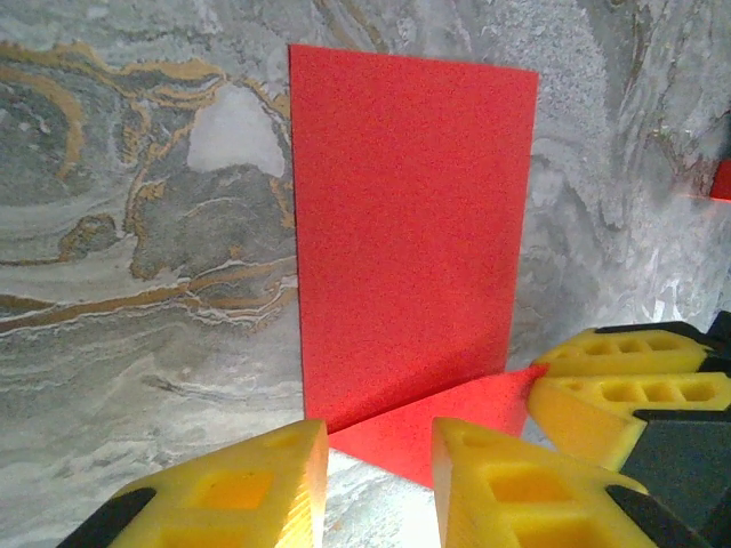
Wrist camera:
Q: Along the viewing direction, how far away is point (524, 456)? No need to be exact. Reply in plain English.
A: Approximately 0.07 metres.
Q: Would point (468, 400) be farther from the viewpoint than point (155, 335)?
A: yep
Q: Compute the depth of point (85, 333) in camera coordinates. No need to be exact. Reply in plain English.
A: Looks like 0.08 metres.
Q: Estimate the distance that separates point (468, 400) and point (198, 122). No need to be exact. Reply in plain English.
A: Roughly 0.13 metres.
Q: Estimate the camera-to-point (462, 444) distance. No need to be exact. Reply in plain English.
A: The depth is 0.08 metres.
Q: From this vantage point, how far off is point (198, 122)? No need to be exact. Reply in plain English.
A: 0.09 metres or so.
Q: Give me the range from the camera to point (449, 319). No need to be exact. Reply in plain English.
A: 0.16 metres or so.
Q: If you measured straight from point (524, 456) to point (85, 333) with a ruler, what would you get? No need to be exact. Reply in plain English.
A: That's roughly 0.08 metres.
